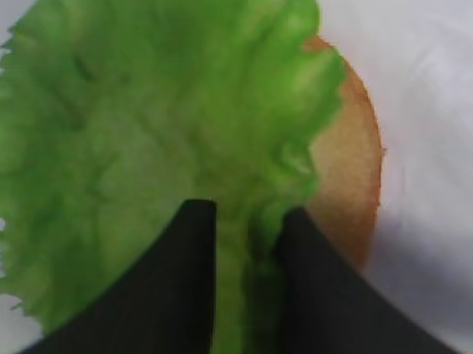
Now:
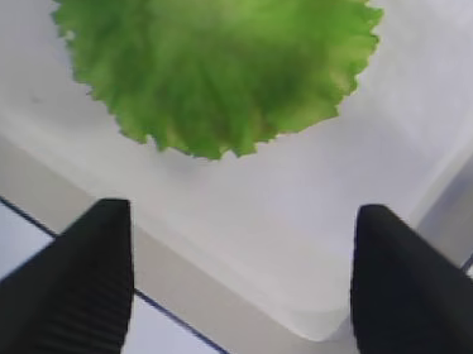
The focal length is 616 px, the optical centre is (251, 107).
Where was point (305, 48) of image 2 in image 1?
hidden
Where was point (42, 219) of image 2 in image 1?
out of view
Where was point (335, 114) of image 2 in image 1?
hidden
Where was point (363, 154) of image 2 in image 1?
out of view
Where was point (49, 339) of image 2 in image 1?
on the gripper
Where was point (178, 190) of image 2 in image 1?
out of view
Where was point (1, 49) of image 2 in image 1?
out of view
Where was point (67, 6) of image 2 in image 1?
out of view
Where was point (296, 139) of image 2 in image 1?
out of view
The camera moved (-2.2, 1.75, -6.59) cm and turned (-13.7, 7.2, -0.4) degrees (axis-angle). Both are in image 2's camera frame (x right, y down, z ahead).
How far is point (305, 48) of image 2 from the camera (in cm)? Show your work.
Same point in image 1: hidden, so can't triangulate
Depth ~ 20.8 cm
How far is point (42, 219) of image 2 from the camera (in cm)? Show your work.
Same point in image 1: out of view, so can't triangulate
Depth ~ 24.6 cm
